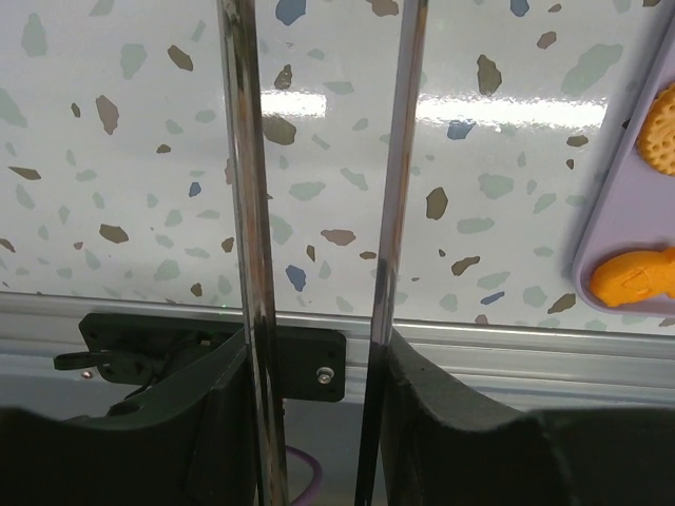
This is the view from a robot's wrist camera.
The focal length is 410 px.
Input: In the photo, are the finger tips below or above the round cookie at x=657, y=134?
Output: Below.
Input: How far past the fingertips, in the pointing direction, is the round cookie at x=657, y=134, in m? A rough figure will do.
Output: 0.09m.
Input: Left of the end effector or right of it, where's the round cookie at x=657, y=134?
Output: Right.
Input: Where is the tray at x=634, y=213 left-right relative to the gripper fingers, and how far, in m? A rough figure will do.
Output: Right 0.17m.
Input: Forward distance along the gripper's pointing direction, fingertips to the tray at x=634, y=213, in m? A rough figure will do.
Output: 0.09m.
